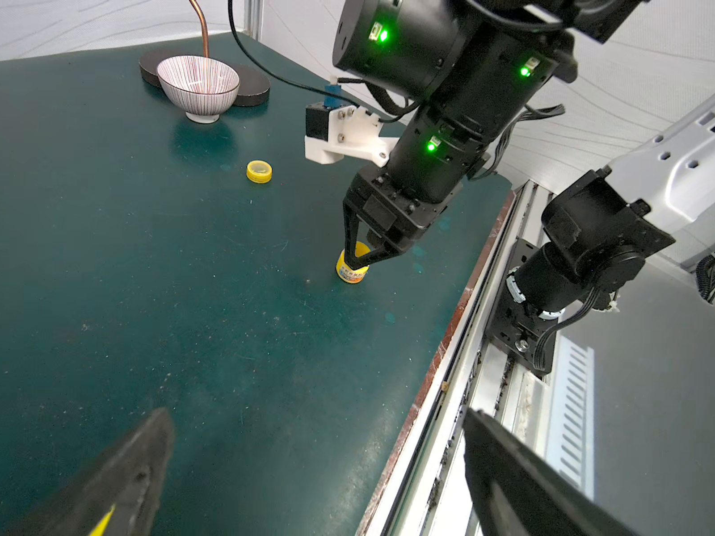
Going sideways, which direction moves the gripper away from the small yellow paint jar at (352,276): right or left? Left.
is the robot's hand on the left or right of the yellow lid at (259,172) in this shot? Right.
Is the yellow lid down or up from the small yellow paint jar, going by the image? Up.
